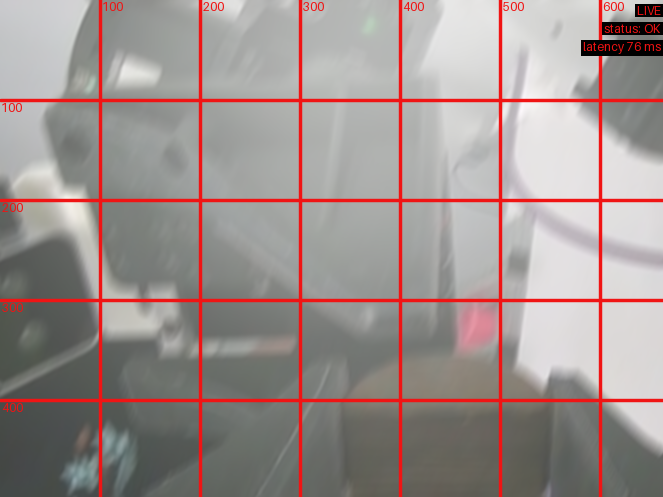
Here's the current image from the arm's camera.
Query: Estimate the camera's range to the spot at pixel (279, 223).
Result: 18.2 centimetres.
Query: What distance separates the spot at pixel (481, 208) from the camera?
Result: 138.2 centimetres.
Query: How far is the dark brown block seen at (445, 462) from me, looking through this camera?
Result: 13.4 centimetres.
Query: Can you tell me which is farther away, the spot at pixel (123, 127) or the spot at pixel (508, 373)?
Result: The spot at pixel (123, 127).
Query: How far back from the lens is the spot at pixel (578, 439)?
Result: 10.2 centimetres.
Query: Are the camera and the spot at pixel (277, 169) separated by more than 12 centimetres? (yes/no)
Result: Yes.
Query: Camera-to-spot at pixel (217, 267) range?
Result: 24.5 centimetres.
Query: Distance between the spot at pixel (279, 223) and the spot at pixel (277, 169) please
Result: 2.9 centimetres.
